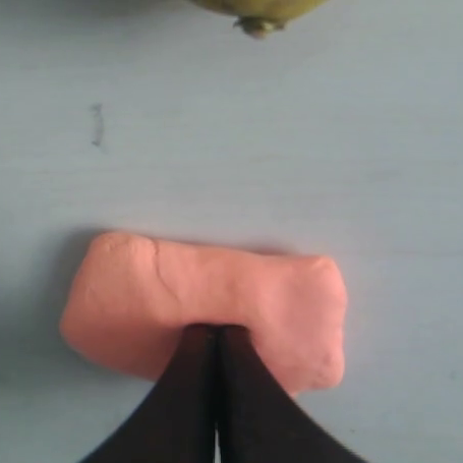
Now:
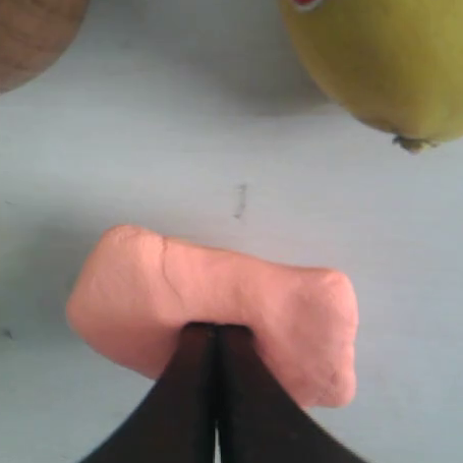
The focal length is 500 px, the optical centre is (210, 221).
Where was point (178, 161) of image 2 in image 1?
[15, 78]
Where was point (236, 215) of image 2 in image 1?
[93, 138]
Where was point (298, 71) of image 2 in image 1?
out of view
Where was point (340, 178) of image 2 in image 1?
[204, 83]
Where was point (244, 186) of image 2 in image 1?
[98, 103]
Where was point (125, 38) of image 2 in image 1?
out of view
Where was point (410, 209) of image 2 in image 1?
[284, 112]
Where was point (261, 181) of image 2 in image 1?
[115, 95]
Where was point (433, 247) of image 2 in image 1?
[313, 153]
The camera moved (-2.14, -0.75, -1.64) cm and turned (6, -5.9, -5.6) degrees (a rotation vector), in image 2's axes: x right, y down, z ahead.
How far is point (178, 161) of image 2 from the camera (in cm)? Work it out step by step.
In image 1: (15, 78)
Lens distortion: small
Corrected for the turn = (15, 78) rotated by (-6, 5.9, 5.6) degrees = (88, 122)
Disparity in x = 88 - 178 = -90 px
Pixels from centre = 88 - 210 = -122 px
Depth = (focal length * move right - pixels from centre * move ahead) / disparity = (500 * (-2.14) - (-122) * (-1.64)) / (-90) = (-1070 - 200.08) / (-90) = -1270.08 / (-90) = 14.1 cm
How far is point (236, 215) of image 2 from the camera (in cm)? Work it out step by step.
In image 1: (93, 138)
Lens distortion: small
Corrected for the turn = (93, 138) rotated by (-6, 5.9, 5.6) degrees = (153, 184)
Disparity in x = 153 - 236 = -83 px
Pixels from centre = 153 - 210 = -57 px
Depth = (focal length * move right - pixels from centre * move ahead) / disparity = (500 * (-2.14) - (-57) * (-1.64)) / (-83) = (-1070 - 93.48) / (-83) = -1163.48 / (-83) = 14.0 cm
